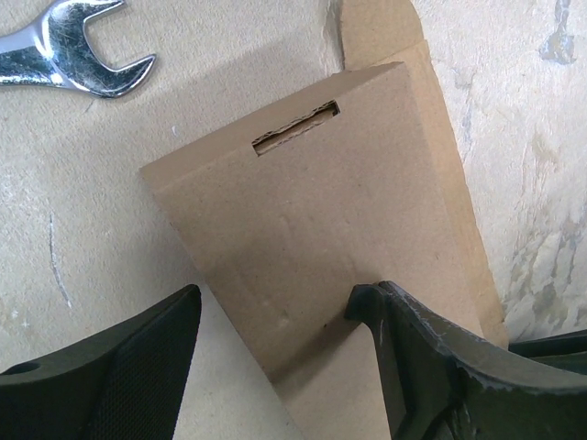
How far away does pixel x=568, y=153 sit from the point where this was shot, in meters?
0.247m

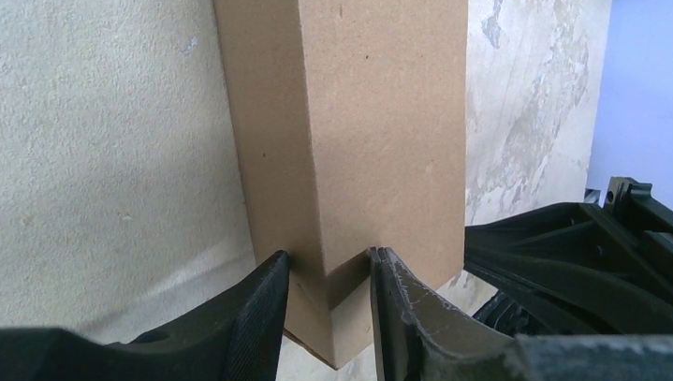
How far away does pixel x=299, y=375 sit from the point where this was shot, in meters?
0.212m

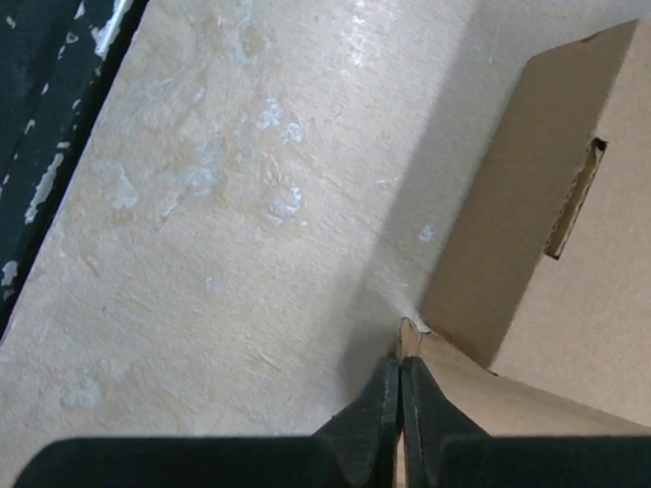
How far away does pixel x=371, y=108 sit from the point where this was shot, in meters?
0.164m

